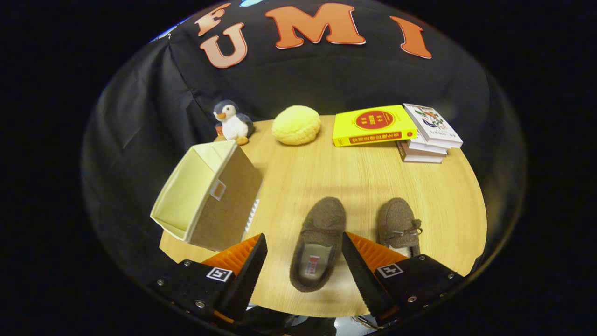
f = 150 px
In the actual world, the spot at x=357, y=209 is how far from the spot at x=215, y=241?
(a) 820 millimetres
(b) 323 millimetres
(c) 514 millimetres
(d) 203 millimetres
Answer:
b
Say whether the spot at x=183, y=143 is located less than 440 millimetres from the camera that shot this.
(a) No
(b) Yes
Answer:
a
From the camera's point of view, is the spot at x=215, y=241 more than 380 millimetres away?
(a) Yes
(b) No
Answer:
b
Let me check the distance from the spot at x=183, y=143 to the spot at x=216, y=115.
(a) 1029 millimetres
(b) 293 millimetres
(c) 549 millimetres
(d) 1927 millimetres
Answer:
c
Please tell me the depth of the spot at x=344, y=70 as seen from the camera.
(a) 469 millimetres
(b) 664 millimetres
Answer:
a
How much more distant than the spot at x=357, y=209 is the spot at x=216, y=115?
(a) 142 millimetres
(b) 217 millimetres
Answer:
a
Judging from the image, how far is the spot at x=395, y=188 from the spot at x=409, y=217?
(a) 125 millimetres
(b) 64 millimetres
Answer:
a
